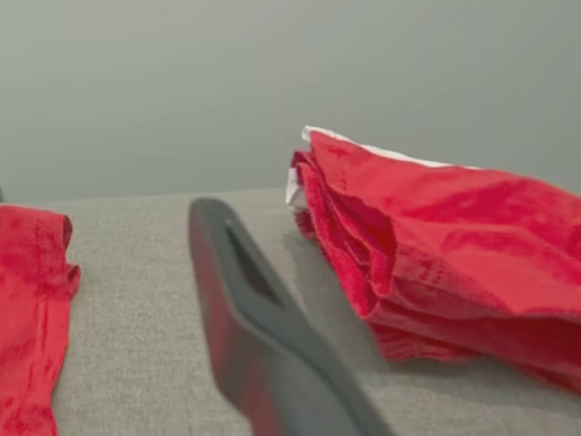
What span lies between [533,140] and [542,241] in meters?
0.489

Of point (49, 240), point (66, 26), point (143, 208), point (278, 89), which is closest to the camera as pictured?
point (49, 240)

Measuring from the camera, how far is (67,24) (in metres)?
0.657

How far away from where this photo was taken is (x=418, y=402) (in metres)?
0.301

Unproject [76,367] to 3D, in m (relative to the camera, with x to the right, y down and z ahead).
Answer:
(-0.097, 0.071, 0.291)

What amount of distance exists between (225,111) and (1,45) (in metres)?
0.266

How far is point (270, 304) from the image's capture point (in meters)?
0.088

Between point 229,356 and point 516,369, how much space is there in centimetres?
26.1

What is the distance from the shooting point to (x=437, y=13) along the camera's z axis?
72.6 centimetres

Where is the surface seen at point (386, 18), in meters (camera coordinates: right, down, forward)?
(0.095, -0.208, 0.719)

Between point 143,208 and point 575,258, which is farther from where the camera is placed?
point 143,208

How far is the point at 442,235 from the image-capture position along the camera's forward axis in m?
0.335

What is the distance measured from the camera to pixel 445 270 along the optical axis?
27.8 centimetres

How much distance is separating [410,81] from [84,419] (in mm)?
584

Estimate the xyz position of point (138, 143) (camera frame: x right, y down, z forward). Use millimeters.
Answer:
(-174, -88, 744)

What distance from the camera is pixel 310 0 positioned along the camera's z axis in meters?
0.694

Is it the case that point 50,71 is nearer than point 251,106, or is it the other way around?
point 50,71

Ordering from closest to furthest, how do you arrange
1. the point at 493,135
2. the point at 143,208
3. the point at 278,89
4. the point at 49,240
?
the point at 49,240, the point at 143,208, the point at 278,89, the point at 493,135

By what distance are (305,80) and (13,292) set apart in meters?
0.491

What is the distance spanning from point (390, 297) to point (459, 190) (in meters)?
0.113

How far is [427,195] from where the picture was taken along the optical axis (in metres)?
0.365

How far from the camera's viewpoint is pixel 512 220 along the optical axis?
1.214 feet
